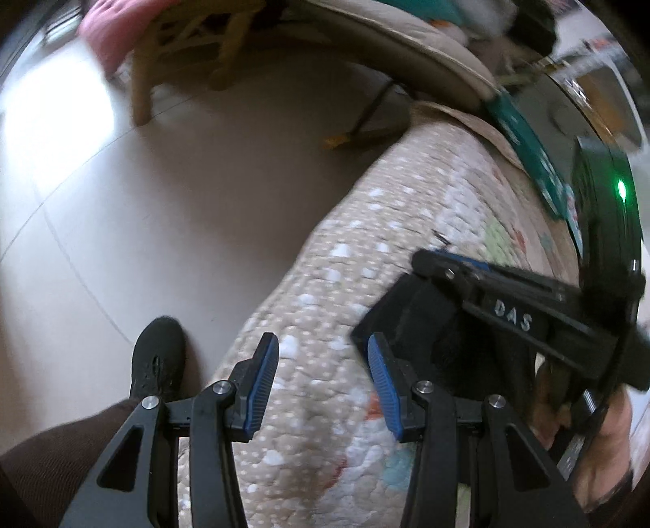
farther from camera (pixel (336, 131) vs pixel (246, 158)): pixel (336, 131)
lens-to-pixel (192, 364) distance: 37.3cm
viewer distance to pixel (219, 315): 41.6cm
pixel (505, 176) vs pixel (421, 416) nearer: pixel (421, 416)
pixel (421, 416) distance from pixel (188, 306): 42.4cm
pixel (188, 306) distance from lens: 39.2cm
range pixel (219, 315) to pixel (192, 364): 10.4cm
